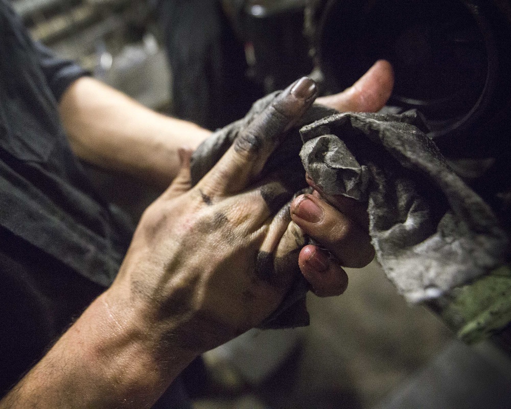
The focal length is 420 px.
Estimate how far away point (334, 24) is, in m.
0.42
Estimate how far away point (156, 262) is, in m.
0.38
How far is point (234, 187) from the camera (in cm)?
37.2
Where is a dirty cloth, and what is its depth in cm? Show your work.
Position in the image: (391, 190)
Edges: (250, 111), (501, 262)
Apparent span = √((501 − 250)² + (262 − 111)²) = 293 px
Real span ≈ 20.0 cm
Distance from the camera = focal length × real span / apparent span = 420 × 20.0 / 293 = 28.7 cm
